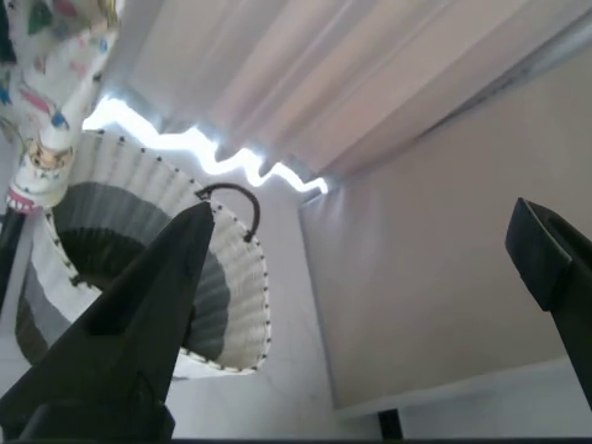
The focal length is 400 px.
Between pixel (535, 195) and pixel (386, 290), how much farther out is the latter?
Around 0.31m
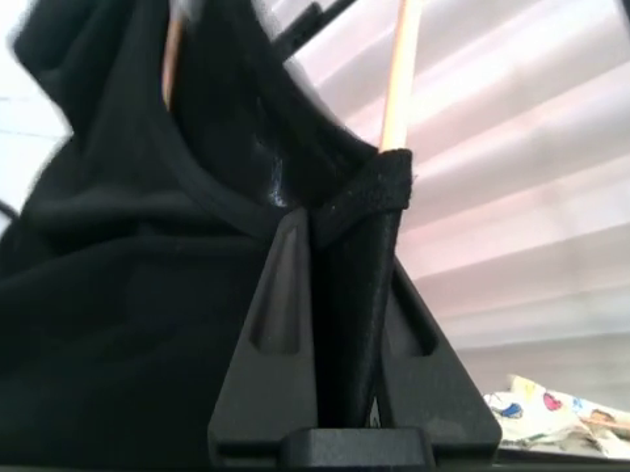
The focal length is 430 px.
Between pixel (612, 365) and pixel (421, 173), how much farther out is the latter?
Around 0.30m
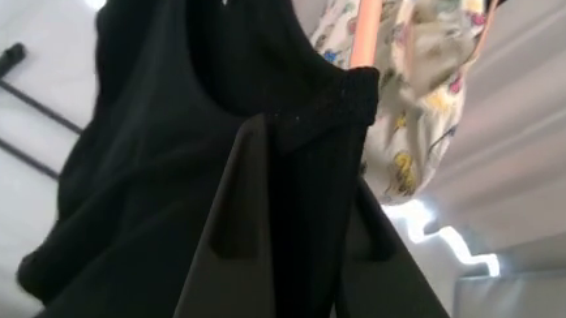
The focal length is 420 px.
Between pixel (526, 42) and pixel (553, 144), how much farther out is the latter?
Around 0.18m
